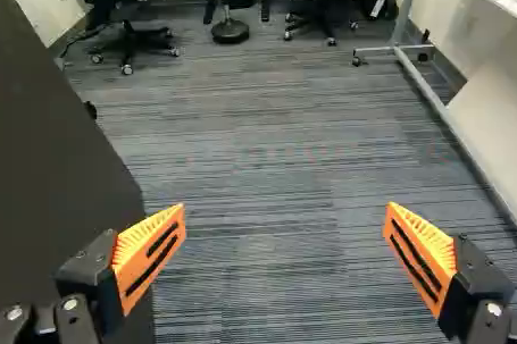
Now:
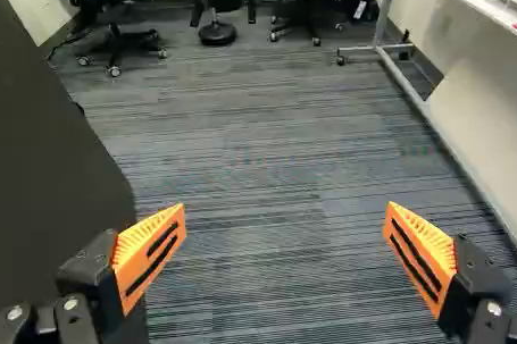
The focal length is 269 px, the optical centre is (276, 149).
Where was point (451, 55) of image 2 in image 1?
[475, 58]
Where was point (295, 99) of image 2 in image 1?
[309, 101]
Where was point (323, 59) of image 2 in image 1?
[338, 60]
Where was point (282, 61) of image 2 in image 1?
[296, 61]
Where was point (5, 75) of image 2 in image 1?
[13, 81]
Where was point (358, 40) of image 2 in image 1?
[375, 40]
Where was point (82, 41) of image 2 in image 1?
[95, 38]
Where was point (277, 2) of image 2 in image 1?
[292, 0]
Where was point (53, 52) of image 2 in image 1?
[67, 49]
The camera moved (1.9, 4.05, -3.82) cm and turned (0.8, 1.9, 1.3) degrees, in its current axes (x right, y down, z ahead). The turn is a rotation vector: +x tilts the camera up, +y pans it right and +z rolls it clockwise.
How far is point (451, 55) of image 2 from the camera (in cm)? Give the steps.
Same point in image 1: (475, 58)
Lens distortion: small
With the camera's turn undone = (475, 58) rotated by (-0.8, -1.9, -1.3) degrees = (459, 60)
Disparity in x = 459 − 451 = 8 px, too small to triangulate
Depth ≈ 155.0 cm
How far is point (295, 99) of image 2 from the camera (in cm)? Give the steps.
Same point in image 1: (309, 101)
Lens distortion: small
With the camera's turn undone = (309, 101) rotated by (-0.8, -1.9, -1.3) degrees = (299, 104)
Disparity in y = 104 − 99 = 5 px, too small to triangulate
Depth ≈ 171.6 cm
